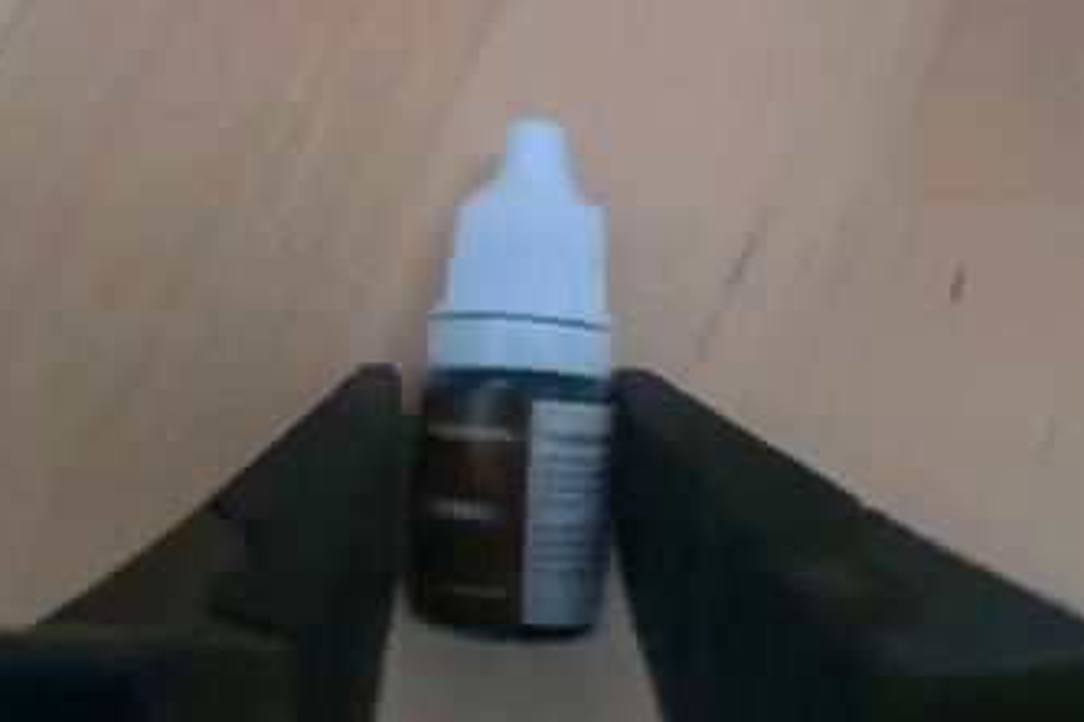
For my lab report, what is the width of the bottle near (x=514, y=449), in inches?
That'd be about 0.6in.

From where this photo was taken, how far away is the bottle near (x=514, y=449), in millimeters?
93mm from the camera.

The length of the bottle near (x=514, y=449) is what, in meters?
It comes to about 0.051m.

